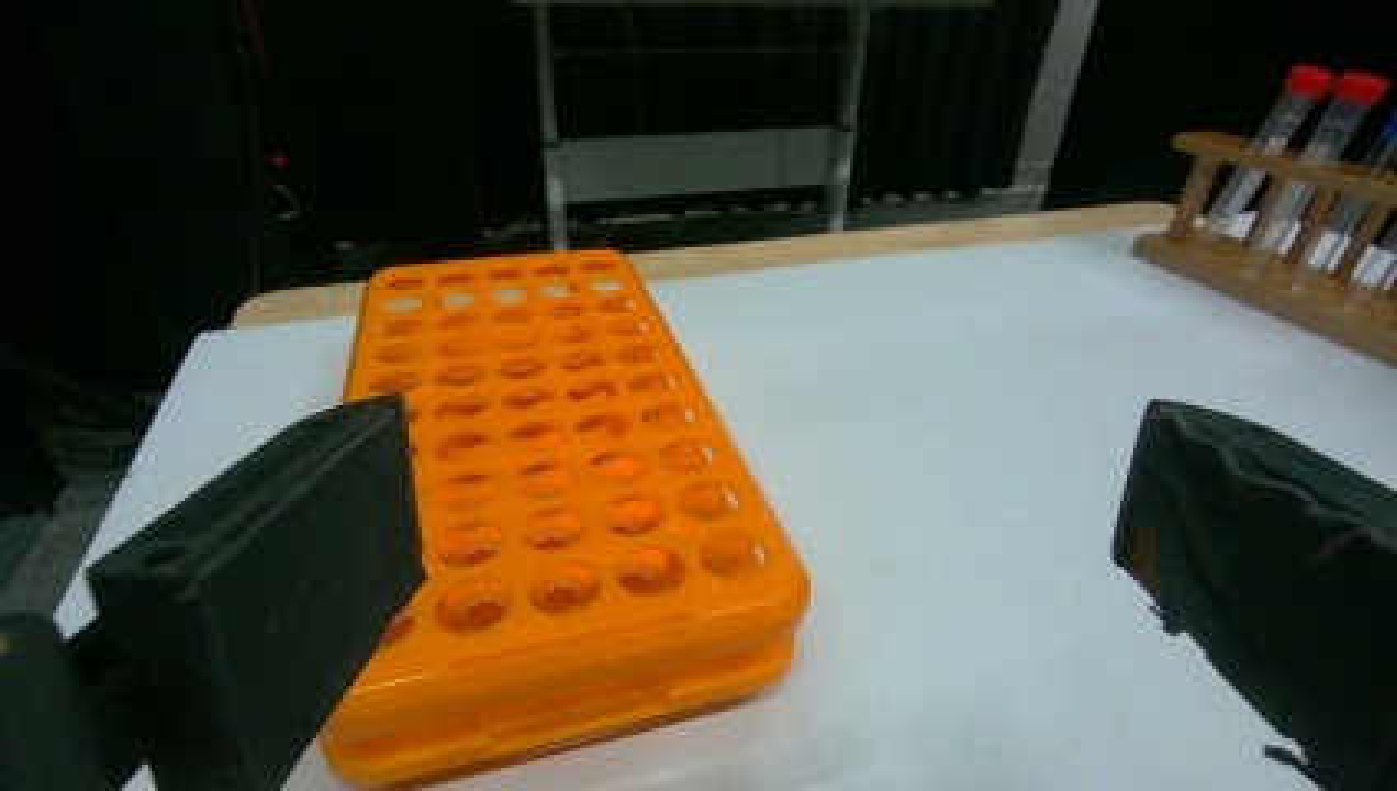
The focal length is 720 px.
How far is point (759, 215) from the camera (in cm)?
234.2
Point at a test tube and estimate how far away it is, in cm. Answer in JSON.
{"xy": [1312, 77], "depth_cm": 40.2}
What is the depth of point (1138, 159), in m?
1.32
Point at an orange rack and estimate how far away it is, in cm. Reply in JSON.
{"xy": [604, 614], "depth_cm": 17.3}
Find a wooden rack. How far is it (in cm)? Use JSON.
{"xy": [1204, 255], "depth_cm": 48.0}
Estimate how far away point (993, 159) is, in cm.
257.8
